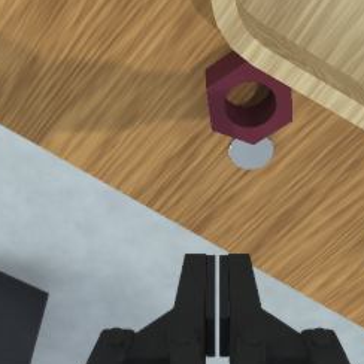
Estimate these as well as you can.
(1) Estimate, in the real 3D scene, the distance from the coin located at (251, 154) to point (160, 224).
Options: 5.7 ft | 3.4 ft | 2.0 ft | 9.8 ft
Solution: 3.4 ft
(2) Tell me if point (212, 100) is farther away than the coin located at (251, 154).
Options: No | Yes
Solution: No
(3) Point (315, 148) and point (28, 281): distance?
Options: 4.1 ft | 18.7 ft | 8.7 ft
Solution: 4.1 ft
(4) depth from camera for point (67, 324)
Options: 9.4 ft | 4.8 ft
Solution: 4.8 ft
